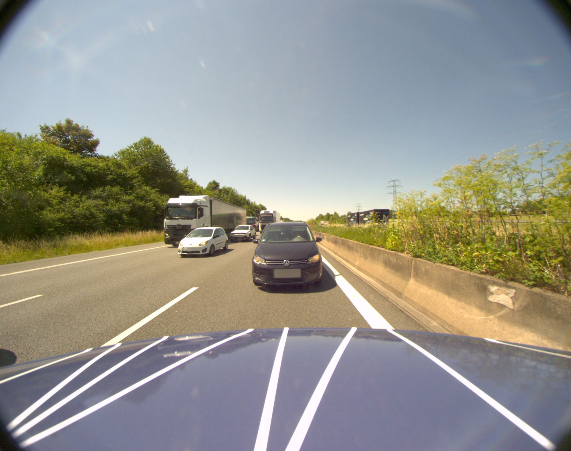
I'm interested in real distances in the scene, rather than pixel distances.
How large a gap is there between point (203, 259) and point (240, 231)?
8443 mm

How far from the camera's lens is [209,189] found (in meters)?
60.5

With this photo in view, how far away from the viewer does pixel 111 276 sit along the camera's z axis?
6.95 m

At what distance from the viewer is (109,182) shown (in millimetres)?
22292

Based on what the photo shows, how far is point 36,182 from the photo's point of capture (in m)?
13.3

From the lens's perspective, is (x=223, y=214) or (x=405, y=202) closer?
(x=405, y=202)

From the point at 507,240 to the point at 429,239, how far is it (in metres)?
1.79

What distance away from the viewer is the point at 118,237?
16184 millimetres

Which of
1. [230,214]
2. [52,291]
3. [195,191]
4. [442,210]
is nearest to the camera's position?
[442,210]

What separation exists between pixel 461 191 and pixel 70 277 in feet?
36.7

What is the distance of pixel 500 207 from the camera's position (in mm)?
2591

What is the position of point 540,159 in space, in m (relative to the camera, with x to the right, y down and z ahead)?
(3.15, -0.85, 2.49)

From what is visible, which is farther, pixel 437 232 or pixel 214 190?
pixel 214 190

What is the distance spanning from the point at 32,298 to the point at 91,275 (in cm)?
239

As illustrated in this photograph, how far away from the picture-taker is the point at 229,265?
27.4ft

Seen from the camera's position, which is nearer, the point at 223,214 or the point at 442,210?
the point at 442,210

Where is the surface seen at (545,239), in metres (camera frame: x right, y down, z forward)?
(2.63, 0.12, 2.03)

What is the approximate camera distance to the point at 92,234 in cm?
1686

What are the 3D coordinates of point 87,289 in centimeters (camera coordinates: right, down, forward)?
(-558, 172, 561)

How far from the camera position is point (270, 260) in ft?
15.2

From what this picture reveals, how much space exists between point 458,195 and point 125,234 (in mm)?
25546

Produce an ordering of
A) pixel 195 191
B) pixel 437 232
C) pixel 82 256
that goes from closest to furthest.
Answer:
pixel 437 232
pixel 82 256
pixel 195 191

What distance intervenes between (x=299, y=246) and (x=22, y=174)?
18.7 m
